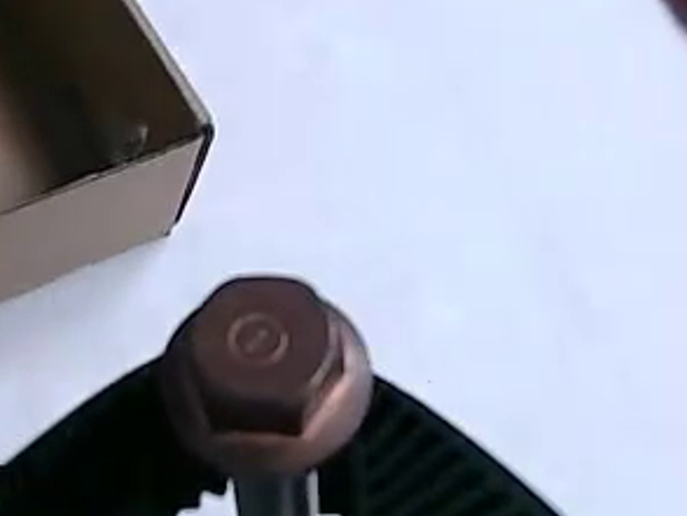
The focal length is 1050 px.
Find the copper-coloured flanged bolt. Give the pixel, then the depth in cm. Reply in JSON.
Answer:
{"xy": [265, 379], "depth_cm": 10.4}

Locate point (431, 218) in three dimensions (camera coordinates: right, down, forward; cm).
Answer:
(2.9, -1.3, 35.5)

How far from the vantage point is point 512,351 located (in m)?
0.340

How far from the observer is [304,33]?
0.375 m

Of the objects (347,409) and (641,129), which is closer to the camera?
(347,409)

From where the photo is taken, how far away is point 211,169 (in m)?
0.335

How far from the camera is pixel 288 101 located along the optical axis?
1.175ft

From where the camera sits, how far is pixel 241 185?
0.336 meters

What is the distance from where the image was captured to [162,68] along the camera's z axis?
0.280 m

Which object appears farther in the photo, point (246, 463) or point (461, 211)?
point (461, 211)

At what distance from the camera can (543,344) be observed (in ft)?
1.132

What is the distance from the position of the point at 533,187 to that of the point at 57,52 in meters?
0.170

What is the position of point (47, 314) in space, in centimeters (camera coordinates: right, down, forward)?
(-8.3, 1.6, 29.4)

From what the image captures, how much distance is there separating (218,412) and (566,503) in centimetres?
23.7

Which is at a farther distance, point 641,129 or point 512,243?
point 641,129

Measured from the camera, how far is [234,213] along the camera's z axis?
0.330m

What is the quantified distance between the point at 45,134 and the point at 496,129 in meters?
0.161
